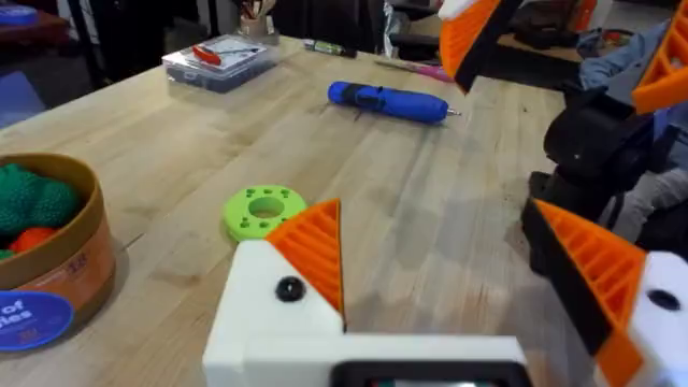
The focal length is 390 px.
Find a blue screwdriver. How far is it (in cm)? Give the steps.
Location: (387, 99)
Edges: (328, 89), (451, 113)
Span in pixels = √((451 − 328)² + (113 − 89)²) = 125 px
Actual span ≈ 21.2 cm
Depth = focal length × actual span ÷ span in pixels = 390 × 21.2 ÷ 125 = 66.1 cm
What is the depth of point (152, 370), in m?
0.29
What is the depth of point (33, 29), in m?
1.24
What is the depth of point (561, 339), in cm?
34.3
